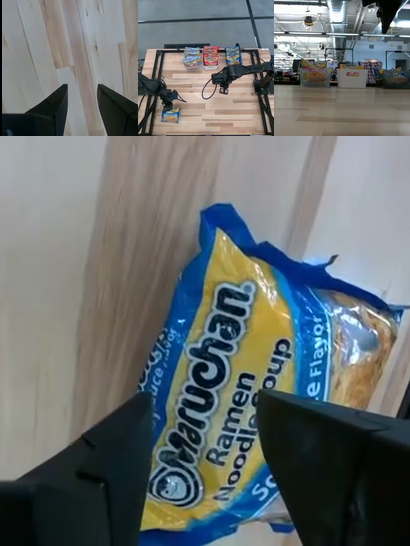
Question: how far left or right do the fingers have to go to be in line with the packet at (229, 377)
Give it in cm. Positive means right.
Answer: 1.1

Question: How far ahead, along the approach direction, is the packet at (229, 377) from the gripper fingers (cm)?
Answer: 2.8

